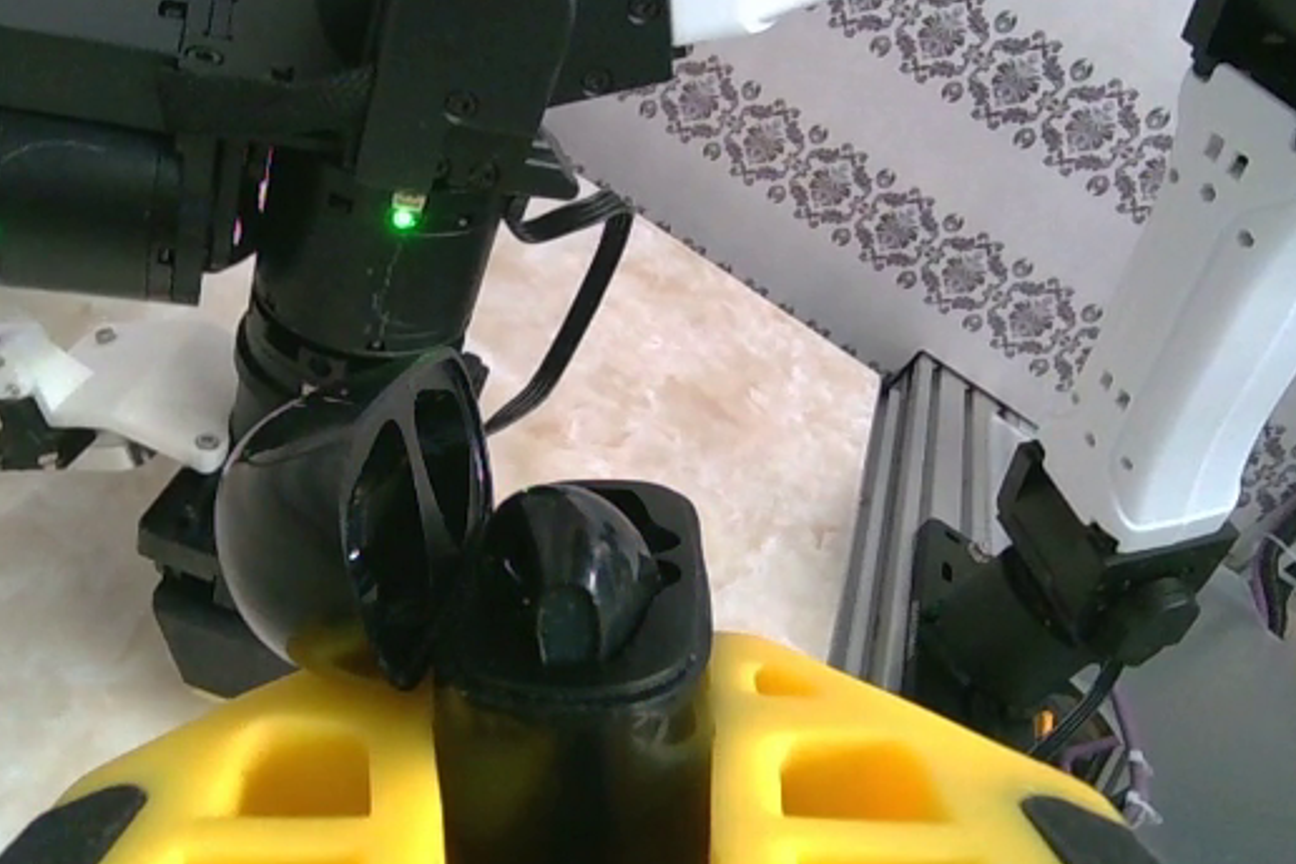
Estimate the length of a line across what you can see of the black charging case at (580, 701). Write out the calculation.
Physical size ≈ 1.8 cm
Edge pixels: (436, 699), (709, 703)
Apparent size = √((709 − 436)² + (703 − 699)²) = 273 px
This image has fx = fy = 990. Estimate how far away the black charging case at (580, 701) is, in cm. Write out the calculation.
Depth = focal length × physical size ÷ apparent size = 990 × 1.8 ÷ 273 = 6.5 cm
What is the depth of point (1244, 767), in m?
0.56
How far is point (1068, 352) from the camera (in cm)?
73.3
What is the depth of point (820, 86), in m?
0.72
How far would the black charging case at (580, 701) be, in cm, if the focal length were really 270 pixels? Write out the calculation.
Depth = focal length × physical size ÷ apparent size = 270 × 1.8 ÷ 273 = 1.8 cm
